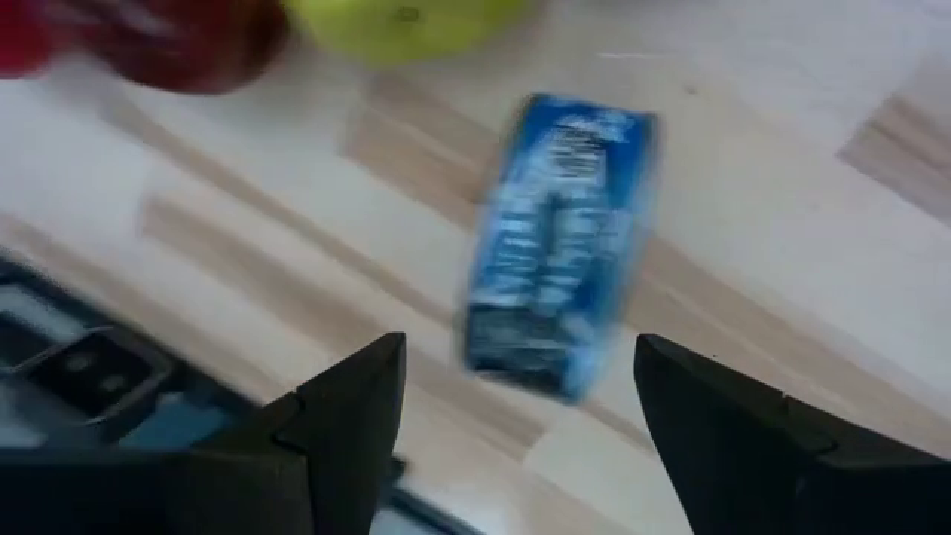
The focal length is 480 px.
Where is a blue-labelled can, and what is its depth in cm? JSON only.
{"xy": [557, 250], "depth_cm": 10.2}
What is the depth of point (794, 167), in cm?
16.0
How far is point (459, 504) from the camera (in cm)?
24.9
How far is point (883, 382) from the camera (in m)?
0.18
